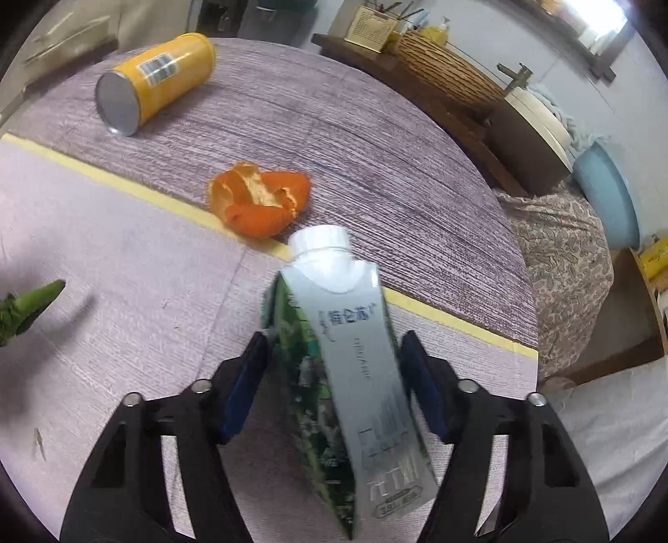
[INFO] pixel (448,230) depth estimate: 22.6 cm.
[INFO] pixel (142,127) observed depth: 15.5 cm.
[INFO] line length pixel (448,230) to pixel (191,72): 28.9 cm.
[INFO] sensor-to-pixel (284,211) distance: 14.5 cm.
